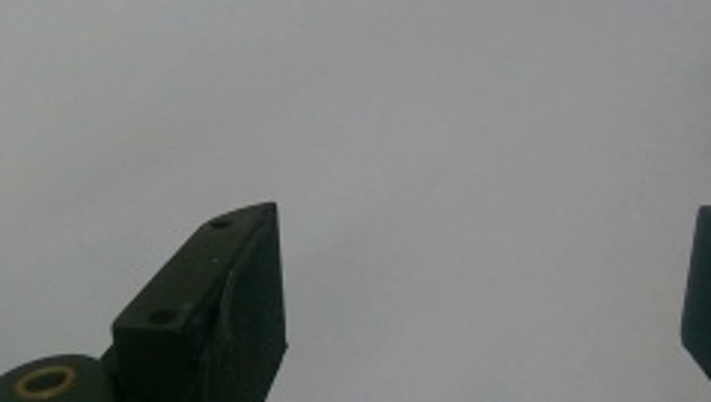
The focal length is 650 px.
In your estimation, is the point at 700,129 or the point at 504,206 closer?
the point at 504,206

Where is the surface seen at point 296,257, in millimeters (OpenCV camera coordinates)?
(-20, 20, 229)

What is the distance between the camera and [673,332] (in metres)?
0.227

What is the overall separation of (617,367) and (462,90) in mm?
133

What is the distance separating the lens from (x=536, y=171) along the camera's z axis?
0.861 feet

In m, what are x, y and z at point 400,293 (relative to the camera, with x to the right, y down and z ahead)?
(0.016, 0.032, 0.225)

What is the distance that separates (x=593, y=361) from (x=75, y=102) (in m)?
0.213

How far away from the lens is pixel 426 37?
0.982 feet

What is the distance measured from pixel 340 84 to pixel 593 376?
6.05 inches

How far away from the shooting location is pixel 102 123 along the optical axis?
25.3 centimetres

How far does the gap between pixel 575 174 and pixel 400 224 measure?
81mm

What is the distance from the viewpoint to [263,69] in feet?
0.905

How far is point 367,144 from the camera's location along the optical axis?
10.24 inches

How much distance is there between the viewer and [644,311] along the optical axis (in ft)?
0.757

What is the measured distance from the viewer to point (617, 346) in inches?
8.71

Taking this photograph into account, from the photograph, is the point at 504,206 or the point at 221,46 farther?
the point at 221,46

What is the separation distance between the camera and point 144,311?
2.90 inches

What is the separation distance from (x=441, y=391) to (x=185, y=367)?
0.150 m

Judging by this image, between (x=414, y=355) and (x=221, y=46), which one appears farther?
(x=221, y=46)

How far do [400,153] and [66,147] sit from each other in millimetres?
122

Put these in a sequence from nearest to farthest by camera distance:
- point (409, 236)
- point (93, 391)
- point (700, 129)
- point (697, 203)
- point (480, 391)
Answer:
point (93, 391) < point (480, 391) < point (409, 236) < point (697, 203) < point (700, 129)

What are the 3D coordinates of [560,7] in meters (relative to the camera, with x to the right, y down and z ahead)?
(0.104, -0.097, 0.323)

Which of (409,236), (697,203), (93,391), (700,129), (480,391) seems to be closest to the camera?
(93,391)
